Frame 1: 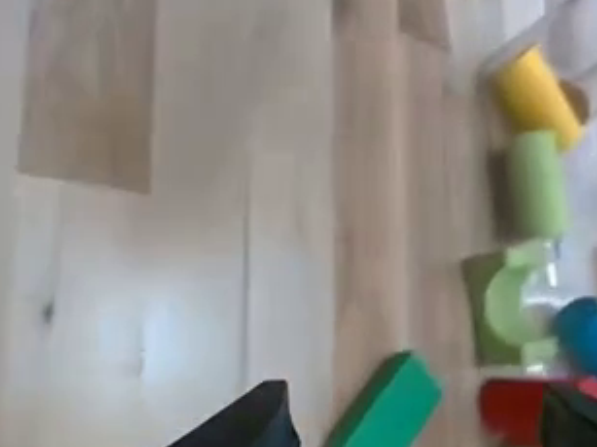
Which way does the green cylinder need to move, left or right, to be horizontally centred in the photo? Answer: left
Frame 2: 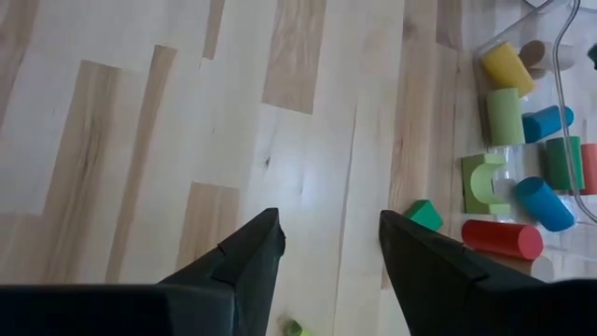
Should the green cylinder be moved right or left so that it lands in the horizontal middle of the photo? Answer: left
